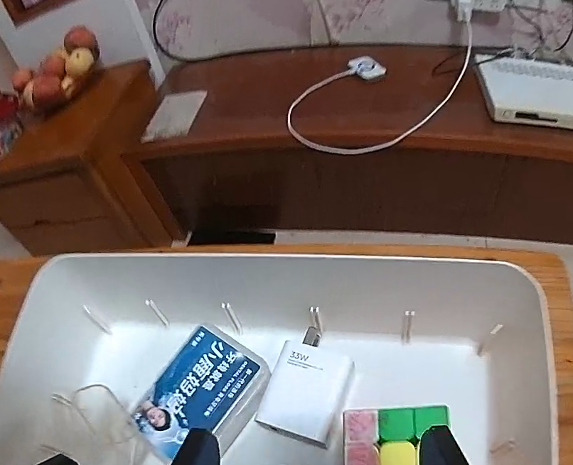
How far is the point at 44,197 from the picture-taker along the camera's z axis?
3.123 ft

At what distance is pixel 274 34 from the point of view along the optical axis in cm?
109.9

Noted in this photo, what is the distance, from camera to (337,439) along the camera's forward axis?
24.0 cm

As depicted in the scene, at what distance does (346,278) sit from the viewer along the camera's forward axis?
233mm

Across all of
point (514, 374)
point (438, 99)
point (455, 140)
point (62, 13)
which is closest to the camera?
point (514, 374)

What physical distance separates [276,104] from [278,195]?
221 mm

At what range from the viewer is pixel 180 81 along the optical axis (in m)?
1.133

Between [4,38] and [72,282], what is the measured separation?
117.7 centimetres

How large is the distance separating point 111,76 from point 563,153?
1.058 m

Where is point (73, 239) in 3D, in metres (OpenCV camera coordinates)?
(-0.579, -0.004, 1.102)

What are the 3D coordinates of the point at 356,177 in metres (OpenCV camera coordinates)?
(0.151, -0.122, 0.952)

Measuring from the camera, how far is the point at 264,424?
238 mm

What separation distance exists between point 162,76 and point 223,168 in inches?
15.37

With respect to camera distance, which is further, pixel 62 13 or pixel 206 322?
pixel 62 13

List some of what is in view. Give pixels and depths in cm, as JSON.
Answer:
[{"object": "white charger", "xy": [308, 394], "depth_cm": 23.7}, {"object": "puzzle cube", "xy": [389, 461], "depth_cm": 18.0}]

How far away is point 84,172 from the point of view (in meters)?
0.874

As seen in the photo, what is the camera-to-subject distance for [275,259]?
0.231 meters

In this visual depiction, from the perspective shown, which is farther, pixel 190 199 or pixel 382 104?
pixel 190 199
